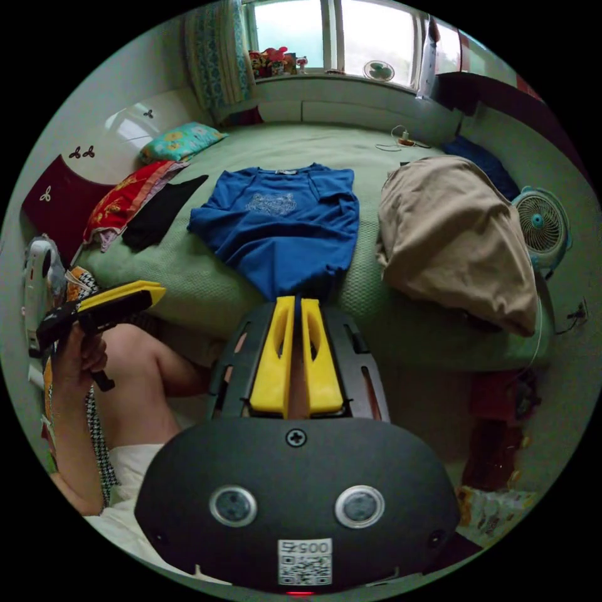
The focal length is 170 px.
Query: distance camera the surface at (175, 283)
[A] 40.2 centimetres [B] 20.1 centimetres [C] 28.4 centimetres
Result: [A] 40.2 centimetres
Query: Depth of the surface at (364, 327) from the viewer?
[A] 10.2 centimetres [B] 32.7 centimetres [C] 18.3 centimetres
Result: [B] 32.7 centimetres
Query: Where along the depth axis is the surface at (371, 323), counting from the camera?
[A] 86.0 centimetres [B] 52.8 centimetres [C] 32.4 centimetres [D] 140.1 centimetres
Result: [C] 32.4 centimetres
